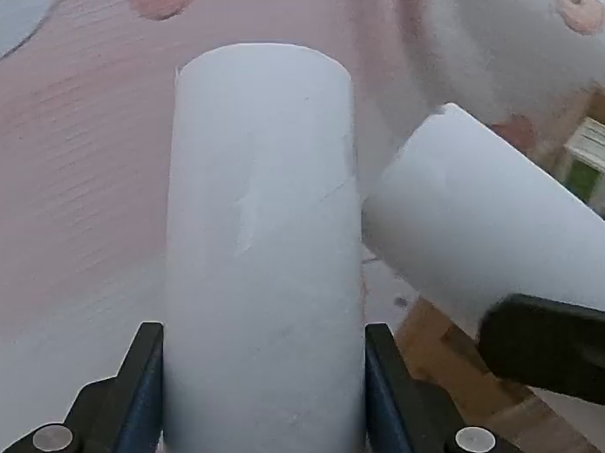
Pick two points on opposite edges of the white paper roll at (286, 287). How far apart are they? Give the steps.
Physical size ≈ 3.9 cm
Opposite edges: (166, 288), (359, 287)
Size in pixels = √((359 − 166)² + (288 − 287)²) = 193 px
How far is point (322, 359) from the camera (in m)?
0.098
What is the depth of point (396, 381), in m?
0.095
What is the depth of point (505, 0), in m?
0.399
